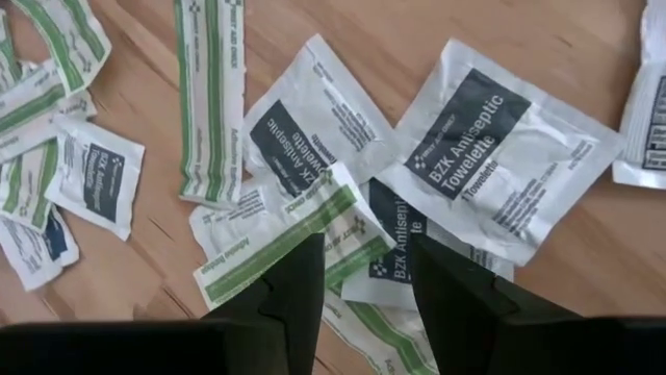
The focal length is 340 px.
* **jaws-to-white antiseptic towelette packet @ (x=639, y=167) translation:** 7.0cm right; 3.0cm up; 1.0cm back
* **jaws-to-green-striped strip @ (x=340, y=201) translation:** 0.9cm left; 0.9cm up; 1.6cm forward
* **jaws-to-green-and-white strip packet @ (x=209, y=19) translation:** 6.1cm left; 7.2cm up; 5.0cm forward
